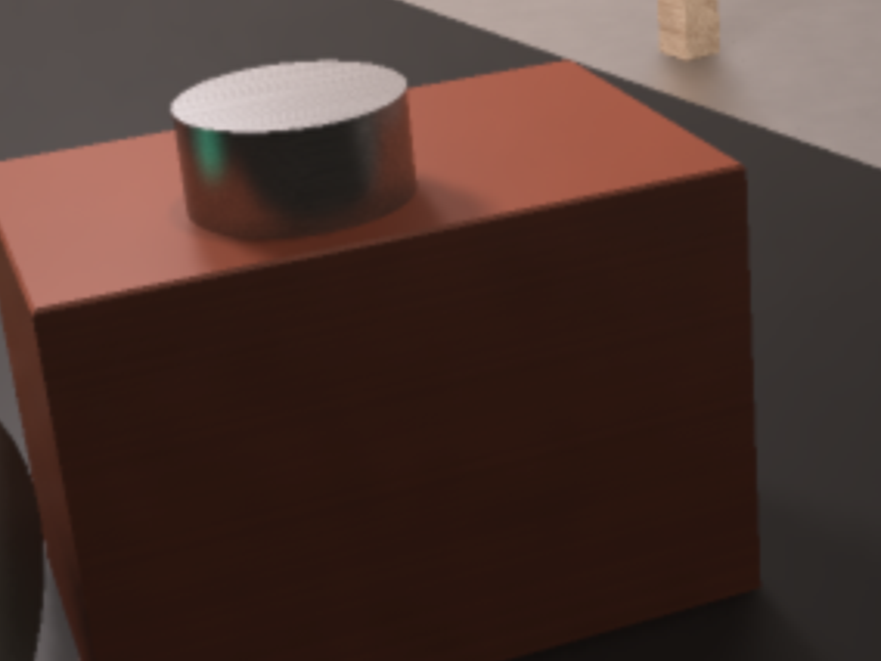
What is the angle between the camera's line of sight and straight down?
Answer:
About 66 degrees
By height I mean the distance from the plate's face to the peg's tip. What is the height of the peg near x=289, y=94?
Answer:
About 1.4 centimeters
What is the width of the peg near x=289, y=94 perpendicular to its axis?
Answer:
About 2.9 centimeters
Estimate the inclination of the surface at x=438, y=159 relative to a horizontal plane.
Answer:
About 0 degrees
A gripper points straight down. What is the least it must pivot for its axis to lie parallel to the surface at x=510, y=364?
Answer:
About 0 degrees
